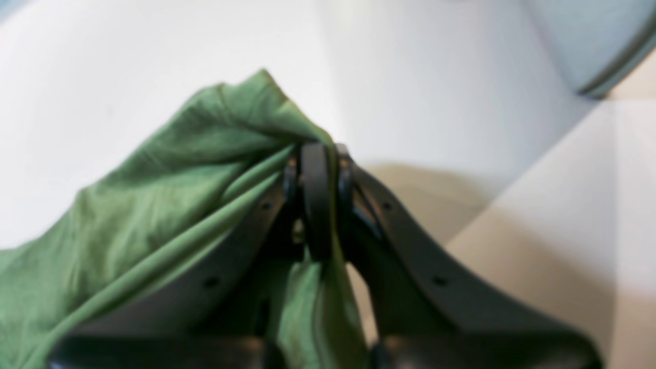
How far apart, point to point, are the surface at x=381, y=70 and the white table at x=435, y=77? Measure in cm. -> ~4 cm
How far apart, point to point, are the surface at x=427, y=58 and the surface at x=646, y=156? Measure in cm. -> ~15 cm
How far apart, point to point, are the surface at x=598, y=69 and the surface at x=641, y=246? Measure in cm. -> ~10 cm
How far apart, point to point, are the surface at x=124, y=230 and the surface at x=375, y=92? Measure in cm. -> ~19 cm
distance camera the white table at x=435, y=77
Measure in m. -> ~0.20 m
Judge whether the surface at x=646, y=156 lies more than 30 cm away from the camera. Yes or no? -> no
